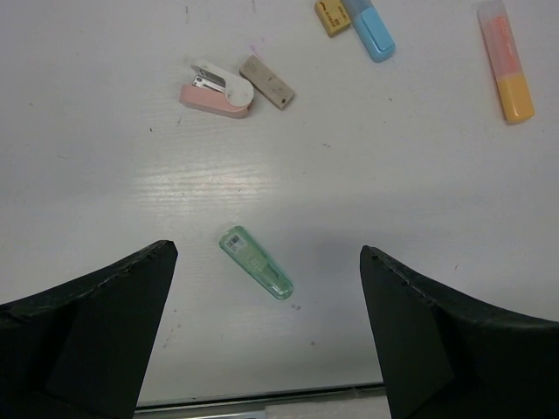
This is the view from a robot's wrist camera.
the green marker at <238, 243> - width:
24 millimetres.
the green marker at <238, 243> span:
85 millimetres.
camera depth of the orange marker at <515, 98>:
321 millimetres.
